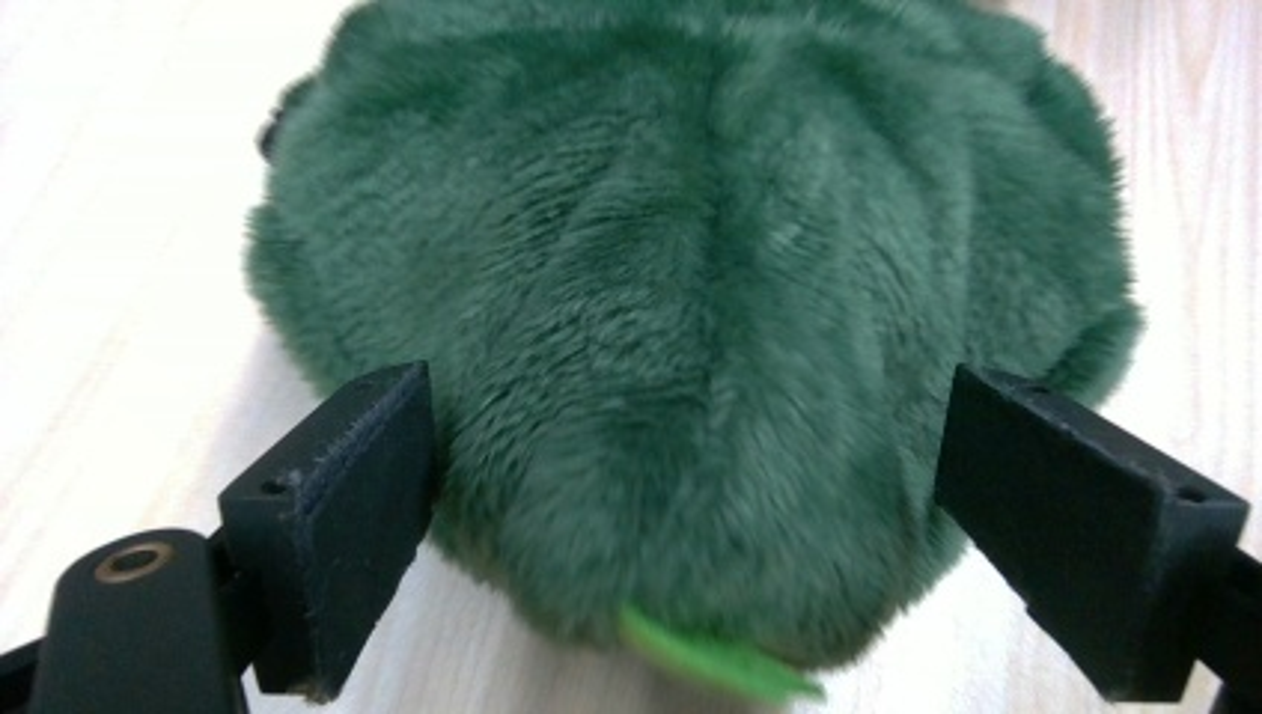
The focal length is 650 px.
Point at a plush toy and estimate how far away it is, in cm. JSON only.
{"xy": [700, 298], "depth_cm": 8.6}
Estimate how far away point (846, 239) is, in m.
0.092
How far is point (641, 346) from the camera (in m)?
0.084
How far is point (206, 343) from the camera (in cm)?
15.2
